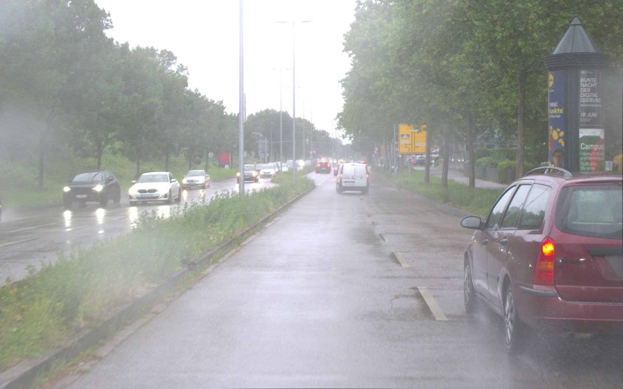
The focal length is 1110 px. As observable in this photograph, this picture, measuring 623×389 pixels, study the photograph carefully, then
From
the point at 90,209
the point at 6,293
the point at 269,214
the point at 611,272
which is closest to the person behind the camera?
the point at 611,272

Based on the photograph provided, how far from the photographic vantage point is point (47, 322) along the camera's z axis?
8.20 meters

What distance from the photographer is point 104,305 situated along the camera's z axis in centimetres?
982

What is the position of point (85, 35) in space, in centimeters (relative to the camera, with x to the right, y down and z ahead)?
(-1236, -853, 6145)

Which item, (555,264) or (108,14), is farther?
(108,14)

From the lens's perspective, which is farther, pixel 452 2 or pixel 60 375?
pixel 452 2

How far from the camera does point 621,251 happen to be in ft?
25.0

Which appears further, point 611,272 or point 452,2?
point 452,2

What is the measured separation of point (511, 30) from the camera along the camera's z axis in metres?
34.5

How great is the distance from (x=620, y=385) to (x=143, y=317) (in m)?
4.88

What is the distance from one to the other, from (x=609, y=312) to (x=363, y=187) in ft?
183

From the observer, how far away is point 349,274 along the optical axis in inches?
622

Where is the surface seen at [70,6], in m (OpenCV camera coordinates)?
(-13.07, -10.03, 60.93)

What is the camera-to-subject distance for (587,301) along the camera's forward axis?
7.62m

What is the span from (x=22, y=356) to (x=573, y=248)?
12.7ft

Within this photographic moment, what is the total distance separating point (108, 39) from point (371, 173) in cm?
1660

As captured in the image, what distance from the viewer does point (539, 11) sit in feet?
115

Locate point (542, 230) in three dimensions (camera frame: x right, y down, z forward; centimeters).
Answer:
(165, 28, 790)

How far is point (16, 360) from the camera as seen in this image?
7550 mm

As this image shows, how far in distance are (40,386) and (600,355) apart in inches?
152

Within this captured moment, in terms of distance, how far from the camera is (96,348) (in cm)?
891

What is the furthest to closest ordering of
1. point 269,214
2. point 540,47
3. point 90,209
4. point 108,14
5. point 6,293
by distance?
point 108,14
point 90,209
point 540,47
point 269,214
point 6,293

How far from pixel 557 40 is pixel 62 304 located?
27.7 meters
